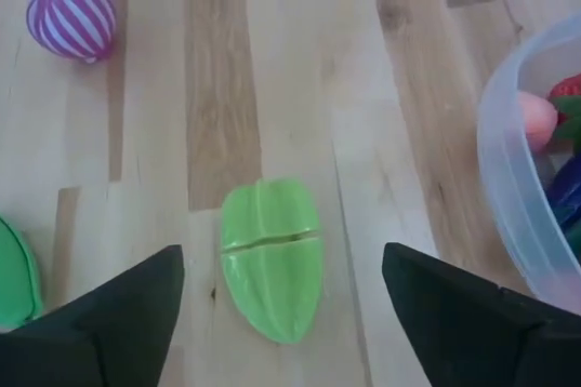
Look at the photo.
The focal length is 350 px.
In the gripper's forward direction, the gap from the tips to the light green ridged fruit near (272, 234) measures 4.8 centimetres.
